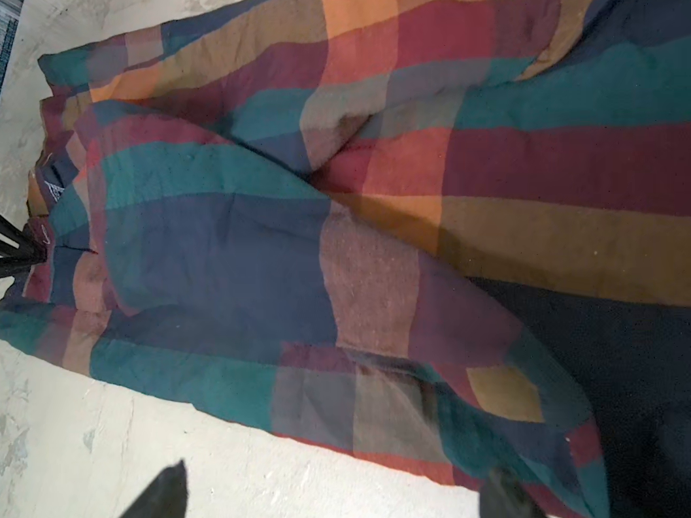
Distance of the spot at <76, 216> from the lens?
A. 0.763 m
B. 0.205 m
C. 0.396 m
C.
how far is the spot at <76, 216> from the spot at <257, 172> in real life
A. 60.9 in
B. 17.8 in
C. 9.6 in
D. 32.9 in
C.
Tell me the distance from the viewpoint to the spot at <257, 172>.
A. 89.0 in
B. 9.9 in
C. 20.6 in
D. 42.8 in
B.
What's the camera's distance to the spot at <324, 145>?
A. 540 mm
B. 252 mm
B.
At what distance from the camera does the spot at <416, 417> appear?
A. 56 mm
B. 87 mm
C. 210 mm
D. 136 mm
C.
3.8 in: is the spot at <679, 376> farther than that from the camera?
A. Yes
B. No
A.
